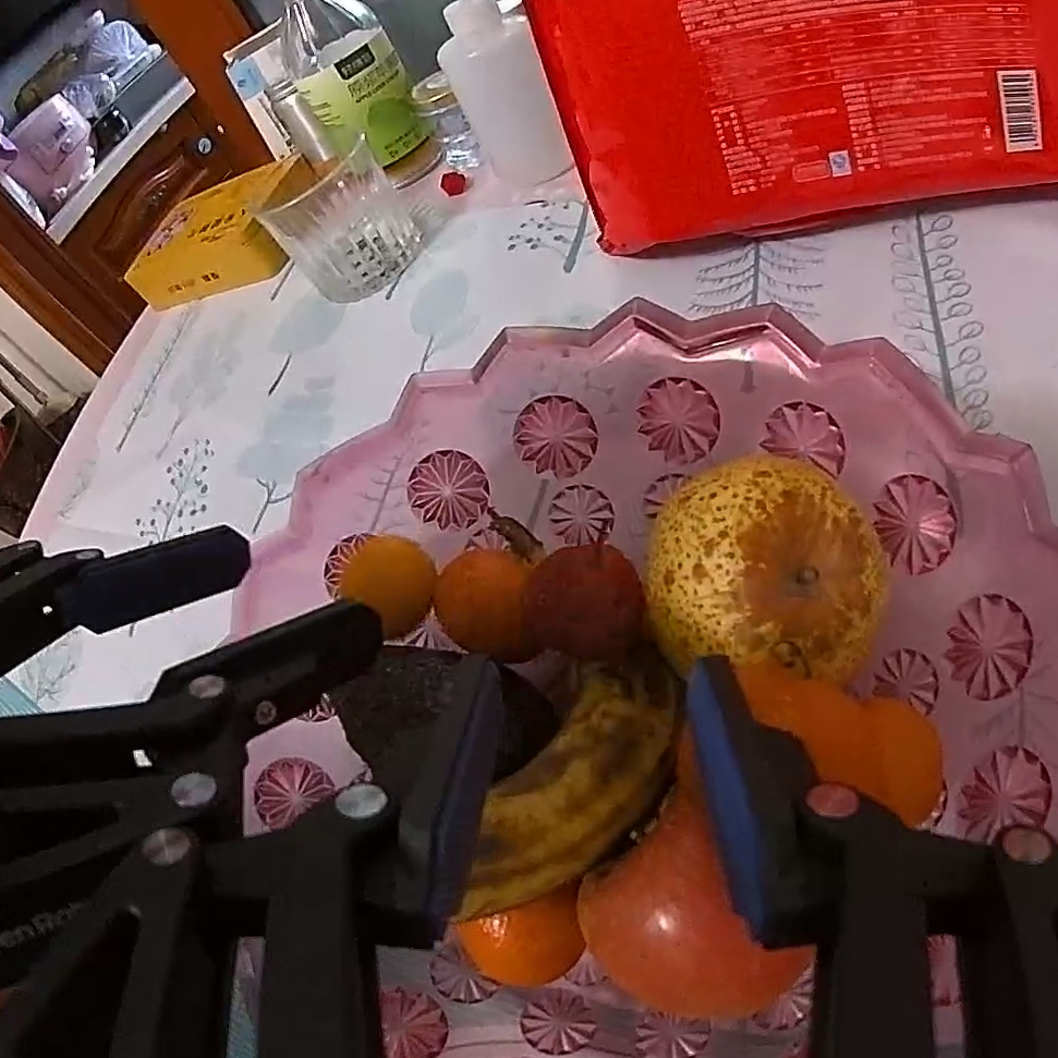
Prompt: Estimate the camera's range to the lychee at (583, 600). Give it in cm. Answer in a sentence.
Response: The lychee at (583, 600) has a depth from the camera of 17.9 cm.

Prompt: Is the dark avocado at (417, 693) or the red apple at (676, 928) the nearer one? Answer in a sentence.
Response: Of the two, the dark avocado at (417, 693) and the red apple at (676, 928), the one nearest the camera is the red apple.

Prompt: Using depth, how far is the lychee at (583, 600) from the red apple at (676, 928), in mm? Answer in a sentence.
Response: The vector from the lychee at (583, 600) to the red apple at (676, 928) has a length of 90 mm.

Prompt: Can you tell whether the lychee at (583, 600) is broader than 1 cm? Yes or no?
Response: Yes

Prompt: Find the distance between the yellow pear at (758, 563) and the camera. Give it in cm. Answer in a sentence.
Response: The range from the camera to the yellow pear at (758, 563) is 15.7 cm.

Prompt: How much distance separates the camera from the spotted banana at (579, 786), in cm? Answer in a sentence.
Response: Looking through the camera, the spotted banana at (579, 786) is about 15.2 cm away.

